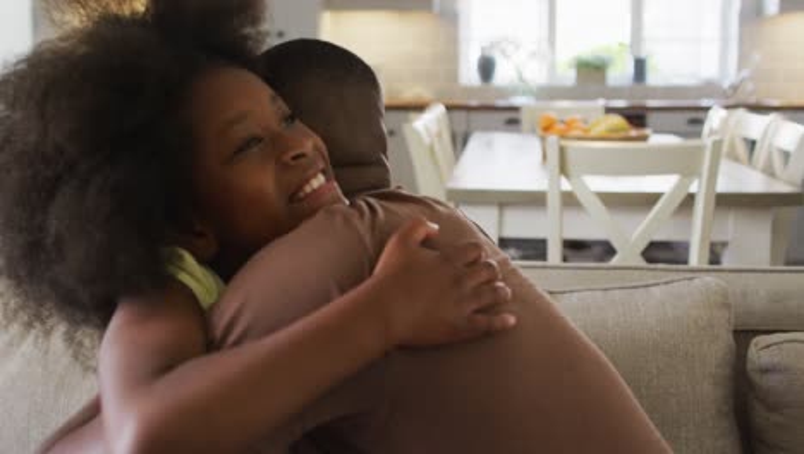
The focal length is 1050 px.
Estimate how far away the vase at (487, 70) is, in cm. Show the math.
Opposite edges: (486, 53), (486, 84)
Actual size ≈ 19.2 cm
Size in pixels = 84 - 53 = 31 px
Distance from the camera = focal length · actual size / size in pixels = 1050 · 19.2 / 31 = 650.3 cm
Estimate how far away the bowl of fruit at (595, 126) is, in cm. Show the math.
Opposite edges: (538, 128), (645, 128)
Actual size ≈ 34.2 cm
Size in pixels = 645 - 538 = 107 px
Distance from the camera = focal length · actual size / size in pixels = 1050 · 34.2 / 107 = 335.6 cm
